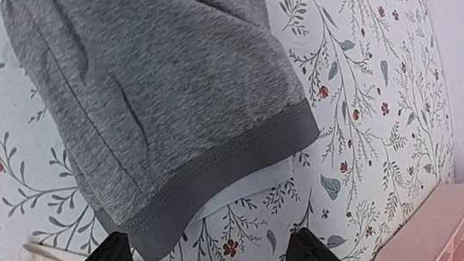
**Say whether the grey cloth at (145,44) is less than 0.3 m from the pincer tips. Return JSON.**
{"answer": true}

